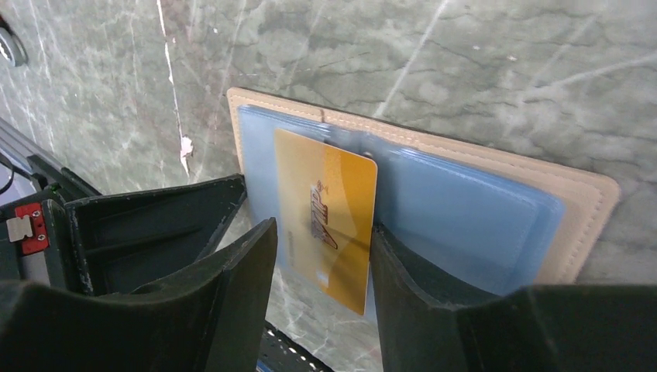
> Could you estimate how far the orange card @ [325, 187] is from the camera?
[A] 150 millimeters
[B] 288 millimeters
[C] 556 millimeters
[D] 78 millimeters
A
> Of the two, the surface at [52, 91] and the card holder @ [576, 210], which one is farther back?
[A] the card holder @ [576, 210]
[B] the surface at [52, 91]
B
> Work out how far the surface at [386, 100] is from the camera's viewpoint.
[A] 125 millimeters
[B] 66 millimeters
[C] 237 millimeters
[D] 35 millimeters
A
> Am I right that the surface at [217, 256] is closer to the camera than the surface at [204, 242], or not?
[A] No
[B] Yes
B
> What distance is the surface at [443, 227] from the camera at?
[A] 62 millimeters
[B] 89 millimeters
[C] 43 millimeters
[D] 129 millimeters
D
> The surface at [386, 100] from the orange card @ [325, 187], distance?
[A] 92 millimeters
[B] 47 millimeters
[C] 349 millimeters
[D] 179 millimeters
B
> How far does the camera sit from the surface at [98, 85]?
[A] 480 millimeters
[B] 257 millimeters
B
> The surface at [342, 223] is how far from the camera?
[A] 105 millimeters
[B] 72 millimeters
[C] 221 millimeters
[D] 152 millimeters
D
